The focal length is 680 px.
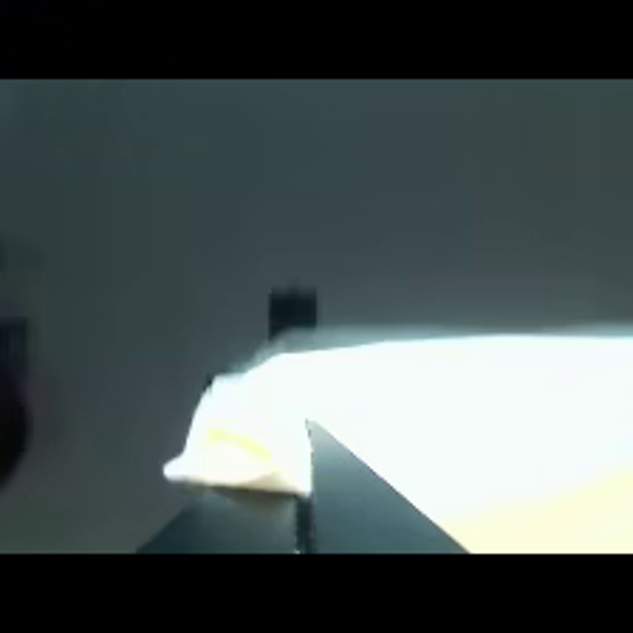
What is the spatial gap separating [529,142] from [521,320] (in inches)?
3.07

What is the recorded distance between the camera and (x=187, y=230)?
30.1 cm

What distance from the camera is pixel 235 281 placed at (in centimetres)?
30.0

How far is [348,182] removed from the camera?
298 millimetres

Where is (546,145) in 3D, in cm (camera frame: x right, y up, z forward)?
(11.0, 8.0, 29.6)

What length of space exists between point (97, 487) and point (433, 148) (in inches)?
8.34

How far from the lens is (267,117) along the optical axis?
30.0 cm

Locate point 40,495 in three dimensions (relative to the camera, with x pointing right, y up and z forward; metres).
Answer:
(-0.115, -0.076, 0.307)

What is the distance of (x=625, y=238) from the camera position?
29.6cm

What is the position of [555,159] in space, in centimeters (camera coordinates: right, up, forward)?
(11.3, 7.3, 29.6)

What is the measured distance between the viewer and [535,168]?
29.6cm

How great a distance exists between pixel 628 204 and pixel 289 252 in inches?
5.88

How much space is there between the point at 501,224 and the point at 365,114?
0.251 feet

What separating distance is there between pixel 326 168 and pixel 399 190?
3.4cm

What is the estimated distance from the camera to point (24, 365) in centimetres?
30.5

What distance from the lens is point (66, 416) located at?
0.305 metres

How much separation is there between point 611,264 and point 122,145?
8.73 inches

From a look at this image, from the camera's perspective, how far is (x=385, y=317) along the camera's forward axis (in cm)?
30.0
